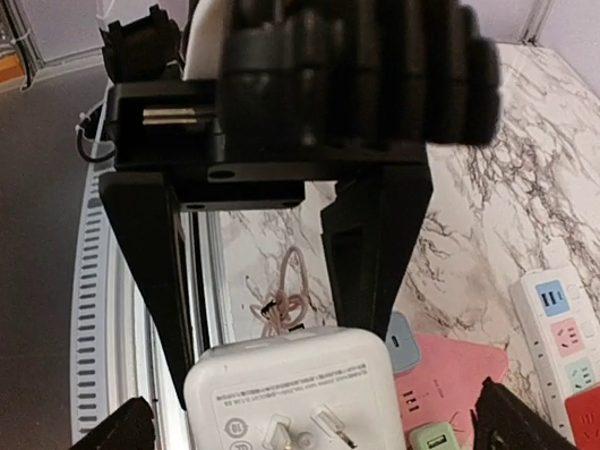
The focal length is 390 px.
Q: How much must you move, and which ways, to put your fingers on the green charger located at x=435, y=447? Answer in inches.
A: right by 3.2; down by 5.2; forward by 2.6
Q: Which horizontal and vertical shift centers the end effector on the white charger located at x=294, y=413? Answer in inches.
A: left by 0.1; up by 0.2
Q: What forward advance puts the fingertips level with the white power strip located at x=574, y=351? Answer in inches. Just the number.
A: 5.8
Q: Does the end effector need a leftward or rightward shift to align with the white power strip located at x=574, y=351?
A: right
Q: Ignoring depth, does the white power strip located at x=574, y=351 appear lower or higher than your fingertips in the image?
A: higher
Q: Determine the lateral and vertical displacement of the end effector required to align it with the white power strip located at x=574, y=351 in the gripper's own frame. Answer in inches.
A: right by 9.9; down by 5.8
